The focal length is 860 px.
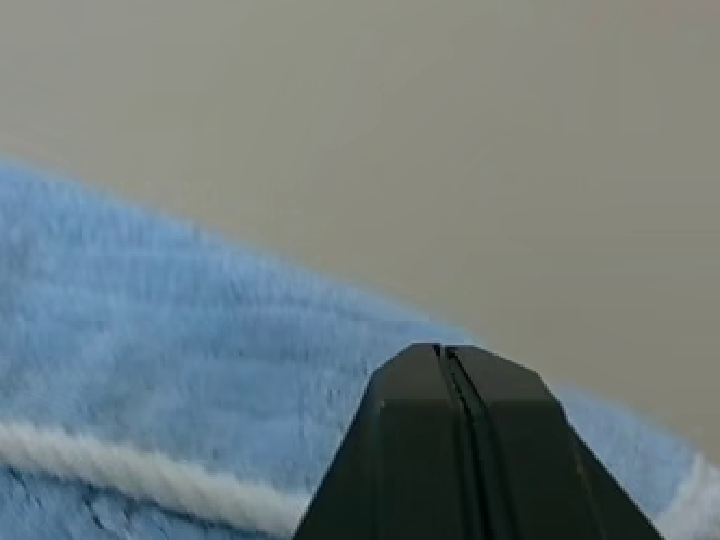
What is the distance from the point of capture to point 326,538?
6.5 centimetres

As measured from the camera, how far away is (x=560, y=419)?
0.073 meters

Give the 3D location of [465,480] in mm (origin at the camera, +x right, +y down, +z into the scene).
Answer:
(8, 17, 68)

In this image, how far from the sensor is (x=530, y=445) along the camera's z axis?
7.0cm

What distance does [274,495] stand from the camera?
0.117 metres

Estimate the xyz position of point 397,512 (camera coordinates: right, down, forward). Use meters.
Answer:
(0.003, 0.018, 0.064)

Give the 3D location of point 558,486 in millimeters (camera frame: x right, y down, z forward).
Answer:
(15, 17, 66)

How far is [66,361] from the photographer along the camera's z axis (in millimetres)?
136

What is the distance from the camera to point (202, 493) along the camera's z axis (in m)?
0.116

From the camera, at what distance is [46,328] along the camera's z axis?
142 millimetres

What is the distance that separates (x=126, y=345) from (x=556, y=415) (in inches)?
3.36

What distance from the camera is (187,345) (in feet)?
0.456

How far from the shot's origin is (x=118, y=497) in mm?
119

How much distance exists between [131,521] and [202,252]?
56 millimetres

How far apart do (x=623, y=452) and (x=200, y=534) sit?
64 millimetres

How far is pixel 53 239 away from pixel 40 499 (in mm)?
60

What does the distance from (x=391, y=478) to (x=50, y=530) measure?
69 millimetres
